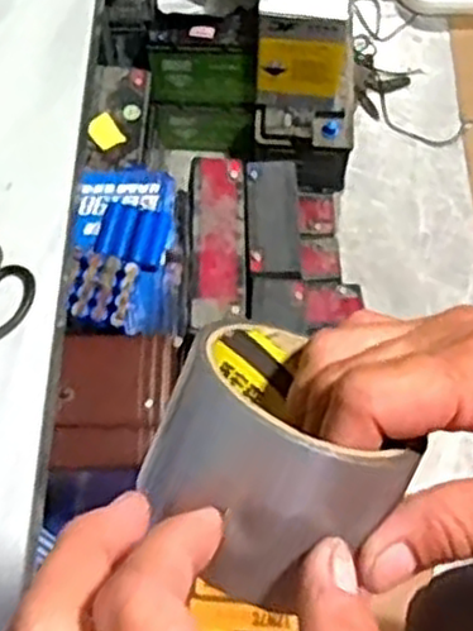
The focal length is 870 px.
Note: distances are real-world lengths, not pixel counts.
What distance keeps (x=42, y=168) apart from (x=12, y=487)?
0.272 meters

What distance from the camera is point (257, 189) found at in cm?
121.3

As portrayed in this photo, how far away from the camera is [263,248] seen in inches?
47.12

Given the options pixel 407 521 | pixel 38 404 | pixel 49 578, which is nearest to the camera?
pixel 49 578

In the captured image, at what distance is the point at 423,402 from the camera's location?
11.46 inches

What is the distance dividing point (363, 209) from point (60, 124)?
2.881 ft

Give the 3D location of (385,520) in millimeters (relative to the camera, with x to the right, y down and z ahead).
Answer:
(50, 67, 309)

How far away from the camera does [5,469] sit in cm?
67.6

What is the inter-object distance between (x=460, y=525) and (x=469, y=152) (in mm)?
1413

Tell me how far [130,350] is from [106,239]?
0.141m

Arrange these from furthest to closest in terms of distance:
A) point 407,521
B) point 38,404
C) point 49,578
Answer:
point 38,404 → point 407,521 → point 49,578

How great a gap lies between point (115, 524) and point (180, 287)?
2.230ft

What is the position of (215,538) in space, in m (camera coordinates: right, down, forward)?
(-0.007, 0.067, 0.285)

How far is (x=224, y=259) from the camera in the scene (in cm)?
117.1

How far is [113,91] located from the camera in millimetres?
1088

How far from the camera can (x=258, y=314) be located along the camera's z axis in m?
1.137

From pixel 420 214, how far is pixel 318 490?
4.287 ft

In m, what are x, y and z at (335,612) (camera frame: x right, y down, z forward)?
(0.029, 0.085, 0.276)

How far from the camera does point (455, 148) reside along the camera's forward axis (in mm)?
1617

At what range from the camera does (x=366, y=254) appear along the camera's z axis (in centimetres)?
155.0

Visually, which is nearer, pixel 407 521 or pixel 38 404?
pixel 407 521
